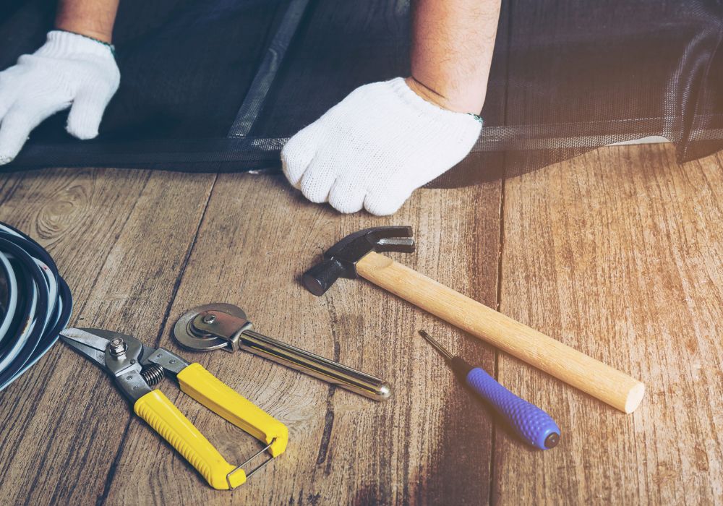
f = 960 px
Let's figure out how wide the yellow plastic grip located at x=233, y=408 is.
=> Looks like 1.9 cm.
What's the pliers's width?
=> The pliers: about 5.7 cm.
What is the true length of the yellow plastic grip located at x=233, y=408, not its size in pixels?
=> 9.1 cm end to end.
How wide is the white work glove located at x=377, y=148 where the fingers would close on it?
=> About 12.0 cm.
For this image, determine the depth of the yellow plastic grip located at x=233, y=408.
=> Approximately 68.6 cm.
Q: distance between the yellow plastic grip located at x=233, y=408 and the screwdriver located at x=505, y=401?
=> About 19.2 cm apart.
